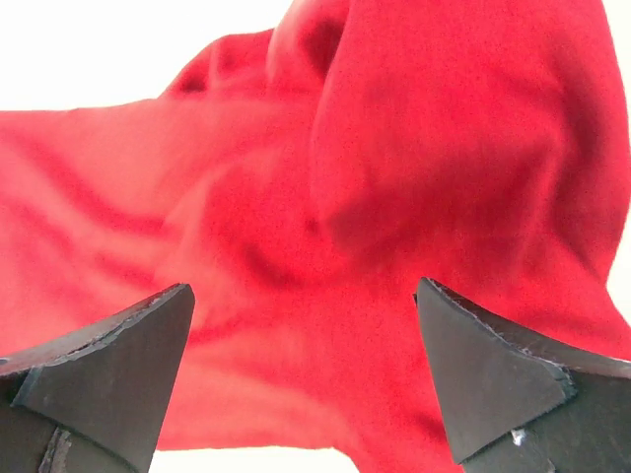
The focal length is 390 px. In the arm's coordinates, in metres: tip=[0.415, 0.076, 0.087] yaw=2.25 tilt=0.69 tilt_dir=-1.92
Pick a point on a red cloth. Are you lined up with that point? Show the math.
Red cloth: at (347, 153)
Spot straight below the gripper: (355, 243)
Error right in the picture ≈ -0.003 m
Error up in the picture ≈ 0.047 m
Picture right, in the arm's axes = (cos(yaw), sin(yaw)) = (cos(2.25), sin(2.25)) = (-0.628, 0.778)
Picture up, in the arm's axes = (-sin(yaw), cos(yaw)) = (-0.778, -0.628)
Move = error right · picture right + error up · picture up = -0.003 · (-0.628, 0.778) + 0.047 · (-0.778, -0.628) = (-0.035, -0.032) m
Goal = tip + move = (0.415, 0.076) + (-0.035, -0.032) = (0.380, 0.044) m
Length of the move = √((-0.035)² + (-0.032)²) = 0.047 m
Lined up (within 0.02 m)? 0.047 ≥ 0.02, so no
